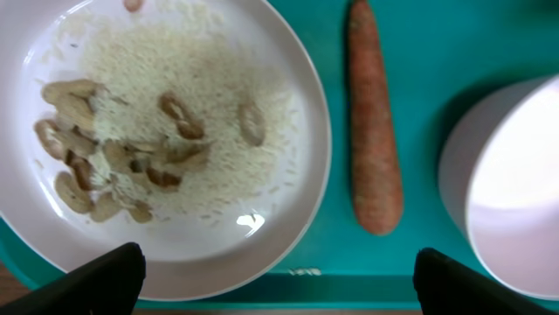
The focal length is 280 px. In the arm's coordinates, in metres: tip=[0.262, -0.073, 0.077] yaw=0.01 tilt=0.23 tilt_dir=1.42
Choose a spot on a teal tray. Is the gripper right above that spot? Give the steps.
Teal tray: pixel (466, 46)
Where the gripper would land: (274, 183)
Gap right in the image ≈ 0.110 m
Gap up in the image ≈ 0.081 m
Image right, in the arm's axes = (cos(yaw), sin(yaw)) = (cos(0.01), sin(0.01)) = (1.000, 0.010)
Image up, in the arm's axes = (-sin(yaw), cos(yaw)) = (-0.010, 1.000)
Move = gap right × image right + gap up × image up = 0.110 × (1.000, 0.010) + 0.081 × (-0.010, 1.000) = (0.109, 0.082) m
Goal = tip + move = (0.262, -0.073) + (0.109, 0.082) = (0.371, 0.009) m
Length of the move = √(0.109² + 0.082²) = 0.136 m
Lined up (within 0.02 m)? 0.136 ≥ 0.02, so no
